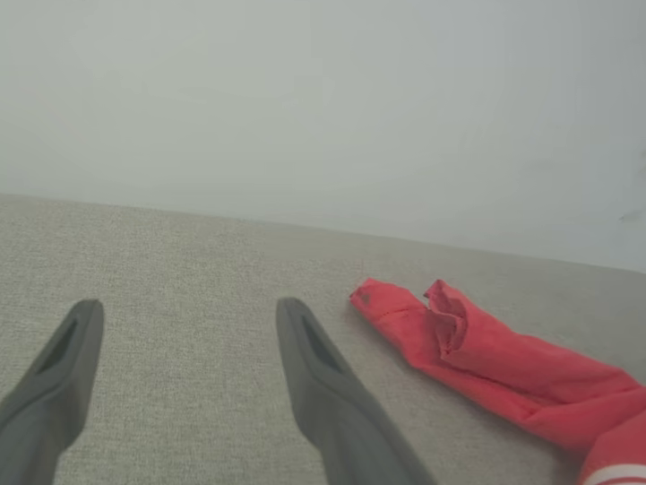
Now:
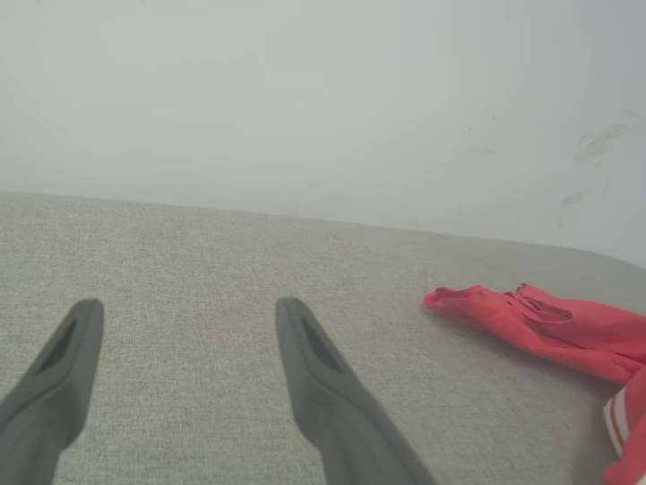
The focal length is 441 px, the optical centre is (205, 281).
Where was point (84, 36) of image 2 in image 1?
[125, 37]
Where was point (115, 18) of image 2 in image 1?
[157, 19]
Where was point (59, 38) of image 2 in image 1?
[99, 40]
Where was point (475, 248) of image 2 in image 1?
[535, 272]
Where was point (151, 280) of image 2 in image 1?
[197, 303]
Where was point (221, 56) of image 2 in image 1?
[266, 59]
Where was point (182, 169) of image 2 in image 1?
[219, 177]
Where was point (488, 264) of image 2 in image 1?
[551, 291]
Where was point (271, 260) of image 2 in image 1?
[321, 282]
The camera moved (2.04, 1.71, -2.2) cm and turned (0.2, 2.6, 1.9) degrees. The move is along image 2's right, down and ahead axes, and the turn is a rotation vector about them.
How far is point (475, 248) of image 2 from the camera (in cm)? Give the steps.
Same point in image 1: (535, 272)
Lens distortion: too large to triangulate
Estimated depth: about 47.8 cm
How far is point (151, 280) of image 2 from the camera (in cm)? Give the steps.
Same point in image 1: (197, 303)
Lens distortion: small
With the camera's turn undone = (197, 303) rotated by (-0.2, -2.6, -1.9) degrees = (178, 305)
Disparity in x = 178 - 151 = 27 px
Pixels from centre = 178 - 205 = -27 px
Depth = (focal length * move right - pixels from centre * move ahead) / disparity = (441 * 2.04 - (-27) * (-2.2)) / 27 = (899.64 - 59.4) / 27 = 840.24 / 27 = 31.1 cm
